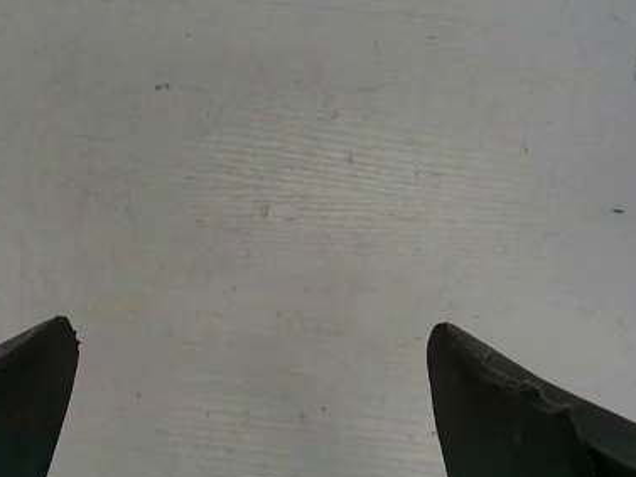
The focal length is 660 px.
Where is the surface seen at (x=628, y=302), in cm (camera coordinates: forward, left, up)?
(31.7, -14.5, -3.0)

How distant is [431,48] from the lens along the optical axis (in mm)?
319

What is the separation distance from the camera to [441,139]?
1.042 ft

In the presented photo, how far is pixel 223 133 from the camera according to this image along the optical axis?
0.32 meters

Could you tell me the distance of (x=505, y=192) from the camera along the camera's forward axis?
0.32 metres

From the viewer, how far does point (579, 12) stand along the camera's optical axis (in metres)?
0.32

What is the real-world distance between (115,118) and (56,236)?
0.209ft

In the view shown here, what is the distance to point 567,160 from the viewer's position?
31.9 centimetres

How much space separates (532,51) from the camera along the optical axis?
12.59 inches

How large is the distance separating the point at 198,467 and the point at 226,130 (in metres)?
0.16

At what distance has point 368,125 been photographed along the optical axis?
31.7 centimetres

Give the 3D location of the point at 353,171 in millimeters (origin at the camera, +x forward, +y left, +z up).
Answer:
(316, -16, 32)

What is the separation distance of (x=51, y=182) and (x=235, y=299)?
105 millimetres

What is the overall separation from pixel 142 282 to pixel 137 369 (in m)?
0.04

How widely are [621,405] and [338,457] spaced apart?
0.14 m

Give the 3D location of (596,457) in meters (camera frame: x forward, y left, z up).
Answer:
(0.077, -0.032, -0.026)

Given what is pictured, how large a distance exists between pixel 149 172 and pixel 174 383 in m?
0.10

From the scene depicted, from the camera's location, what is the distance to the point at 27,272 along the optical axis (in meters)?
0.31
